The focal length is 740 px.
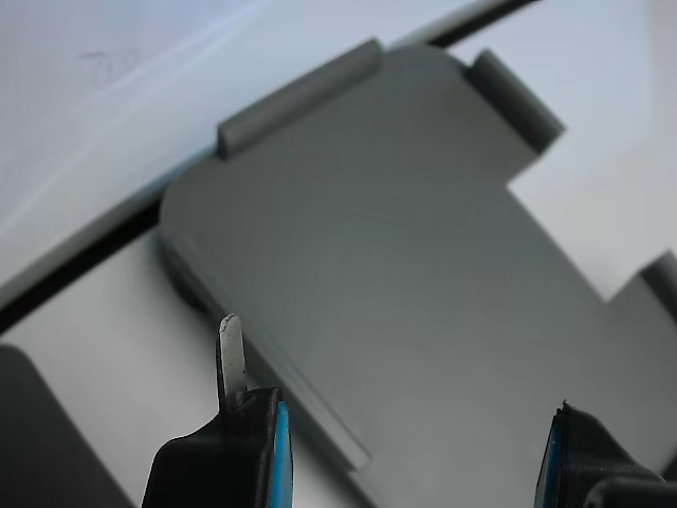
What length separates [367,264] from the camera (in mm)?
297

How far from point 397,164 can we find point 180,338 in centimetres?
12.4

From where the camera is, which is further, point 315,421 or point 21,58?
point 21,58

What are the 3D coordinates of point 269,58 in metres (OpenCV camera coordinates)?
(-0.044, -0.115, 0.379)

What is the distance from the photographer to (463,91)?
340mm

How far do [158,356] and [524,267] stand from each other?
167 mm

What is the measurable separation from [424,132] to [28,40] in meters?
0.230

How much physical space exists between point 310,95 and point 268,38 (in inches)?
3.52

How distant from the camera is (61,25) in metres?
0.363

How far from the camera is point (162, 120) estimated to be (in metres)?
0.355

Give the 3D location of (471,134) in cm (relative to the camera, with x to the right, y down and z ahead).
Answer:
(5.6, -6.3, 33.1)

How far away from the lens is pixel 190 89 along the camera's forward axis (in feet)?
1.193

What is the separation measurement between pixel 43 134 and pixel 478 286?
9.00 inches

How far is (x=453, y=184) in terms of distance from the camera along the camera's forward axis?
12.55 inches

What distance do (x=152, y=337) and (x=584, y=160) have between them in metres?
0.251

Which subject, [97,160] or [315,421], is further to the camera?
[97,160]

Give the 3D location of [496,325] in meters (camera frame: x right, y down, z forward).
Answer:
(0.061, 0.023, 0.299)

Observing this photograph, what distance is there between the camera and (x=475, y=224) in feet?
1.029

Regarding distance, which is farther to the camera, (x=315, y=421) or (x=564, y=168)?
(x=564, y=168)

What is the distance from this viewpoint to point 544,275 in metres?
0.312

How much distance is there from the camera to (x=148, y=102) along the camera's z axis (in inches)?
14.05
